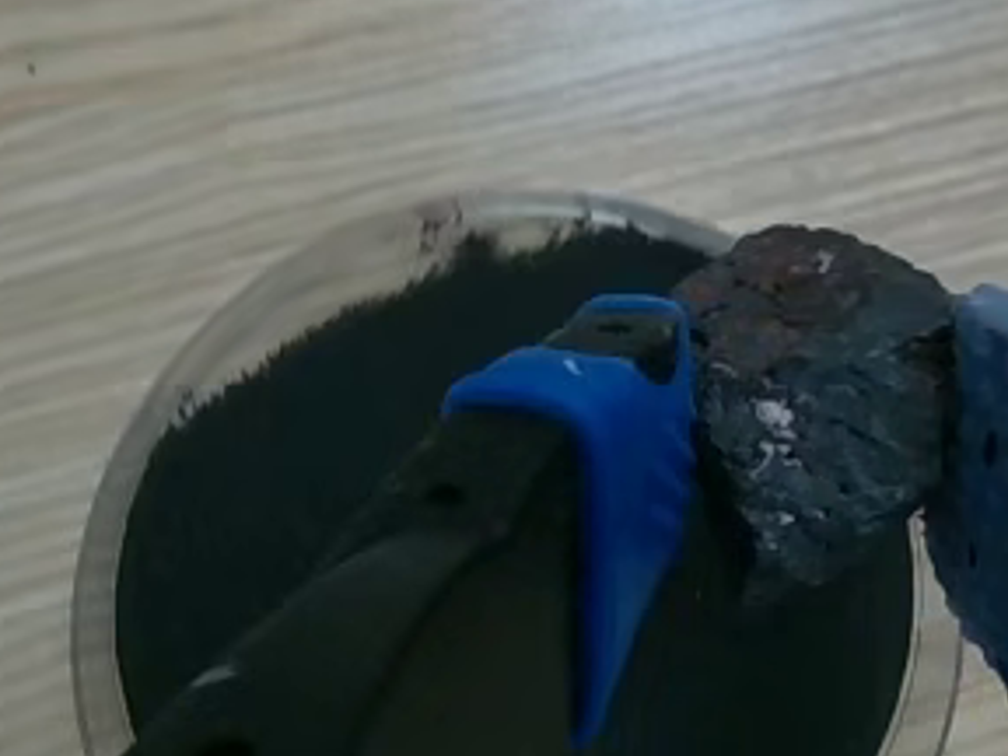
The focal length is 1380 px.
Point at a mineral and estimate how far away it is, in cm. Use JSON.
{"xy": [817, 383], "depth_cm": 13.3}
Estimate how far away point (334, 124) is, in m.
0.150
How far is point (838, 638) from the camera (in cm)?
15.7
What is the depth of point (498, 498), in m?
0.101
